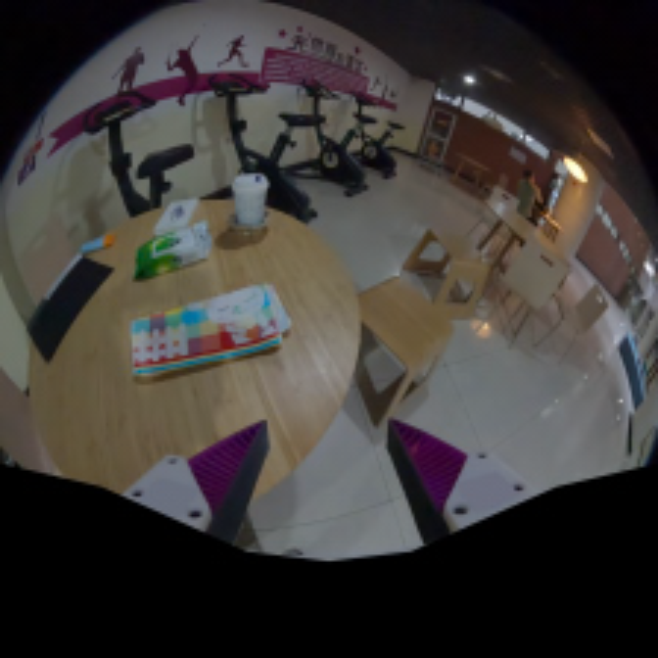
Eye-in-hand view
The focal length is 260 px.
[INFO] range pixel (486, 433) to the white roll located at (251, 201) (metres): 1.68
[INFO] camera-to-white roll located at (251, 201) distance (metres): 0.54
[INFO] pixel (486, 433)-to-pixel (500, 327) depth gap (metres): 0.62
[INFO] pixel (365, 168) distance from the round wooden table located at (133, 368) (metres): 4.75
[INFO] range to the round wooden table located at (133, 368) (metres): 0.33
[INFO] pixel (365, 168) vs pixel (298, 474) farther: pixel (365, 168)
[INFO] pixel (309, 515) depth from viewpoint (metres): 0.93
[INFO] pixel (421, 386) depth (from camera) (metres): 1.44
